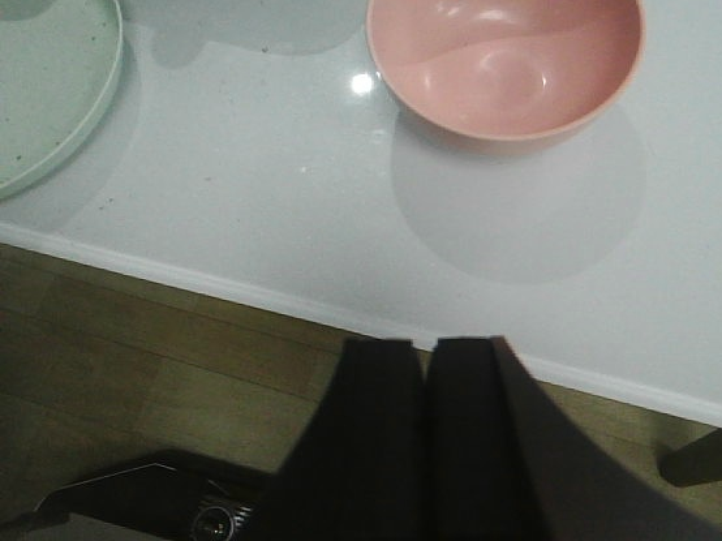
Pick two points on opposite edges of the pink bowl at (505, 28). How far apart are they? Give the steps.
Actual span: about 13.5 cm
Opposite edges: (368, 28), (643, 28)
Span in the image = 643 - 368 = 275 px
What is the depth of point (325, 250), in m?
0.333
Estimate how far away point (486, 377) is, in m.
0.098
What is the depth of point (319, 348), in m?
1.084
